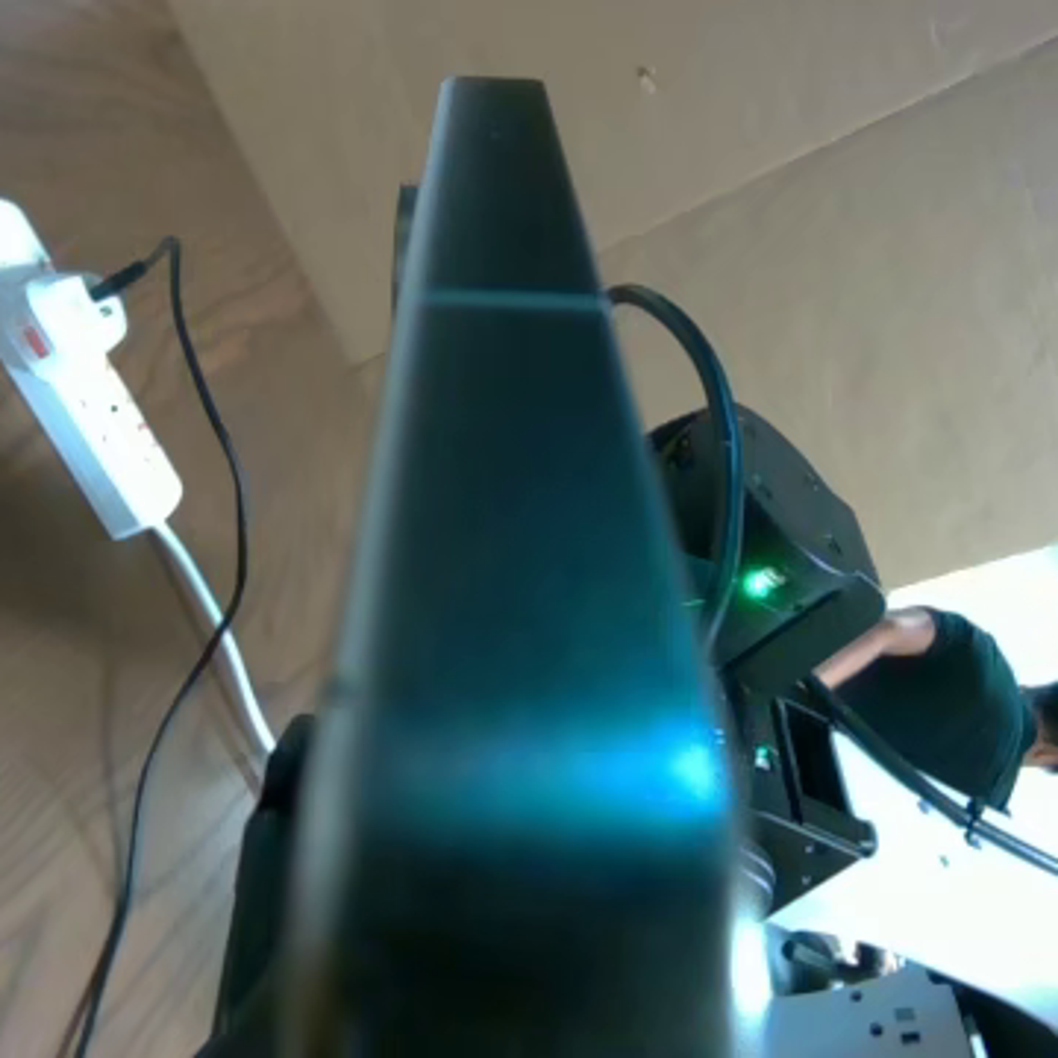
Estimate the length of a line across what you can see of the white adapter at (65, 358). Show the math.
Actual span ~ 7.0 cm
Opposite edges: (18, 389), (124, 322)
Span in pixels = sqrt((124 - 18)**2 + (389 - 322)**2) = 125 px
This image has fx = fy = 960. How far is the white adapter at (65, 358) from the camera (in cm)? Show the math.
Distance = focal length * actual span / span in pixels = 960 * 7.0 / 125 = 53.8 cm
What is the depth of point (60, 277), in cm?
51.8
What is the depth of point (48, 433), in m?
0.547
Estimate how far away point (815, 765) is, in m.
0.310
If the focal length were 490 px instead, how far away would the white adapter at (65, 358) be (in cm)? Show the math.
Distance = focal length * actual span / span in pixels = 490 * 7.0 / 125 = 27.4 cm
